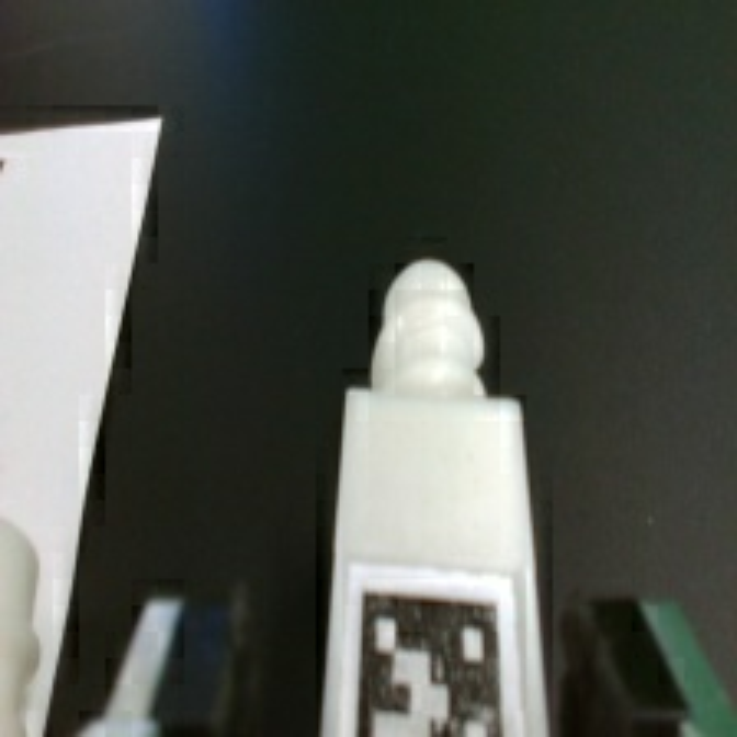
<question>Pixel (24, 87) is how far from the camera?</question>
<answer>19.1 centimetres.</answer>
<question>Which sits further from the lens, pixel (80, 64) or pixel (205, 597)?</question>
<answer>Pixel (80, 64).</answer>
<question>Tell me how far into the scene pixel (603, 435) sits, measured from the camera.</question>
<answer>12.7 centimetres.</answer>
